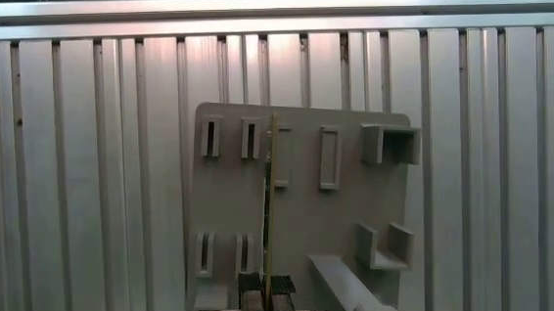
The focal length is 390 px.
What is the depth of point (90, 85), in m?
0.371
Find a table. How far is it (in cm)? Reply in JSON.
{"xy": [73, 197], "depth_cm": 37.2}
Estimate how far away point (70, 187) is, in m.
0.372
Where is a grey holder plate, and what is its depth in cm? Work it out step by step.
Position in the image: (338, 225)
Endpoints: (189, 211), (402, 222)
Span in pixels = √((402 - 189)² + (222 - 211)²) = 213 px
Physical span ≈ 20.6 cm
Depth = focal length × physical span / span in pixels = 390 × 20.6 / 213 = 37.7 cm
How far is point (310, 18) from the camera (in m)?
0.376
